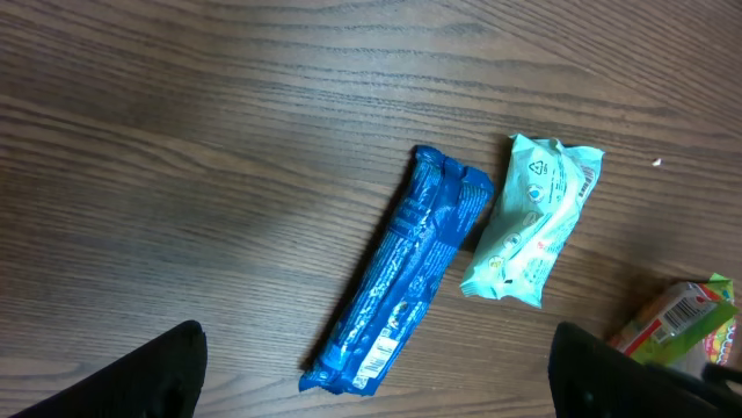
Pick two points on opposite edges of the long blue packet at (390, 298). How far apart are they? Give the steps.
Physical size ≈ 18.5 cm
Opposite edges: (344, 391), (458, 163)
Size in the image = √((458 - 344)² + (391 - 163)²) = 255 px
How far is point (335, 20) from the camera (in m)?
0.221
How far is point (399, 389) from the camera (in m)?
0.320
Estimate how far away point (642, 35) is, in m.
0.273
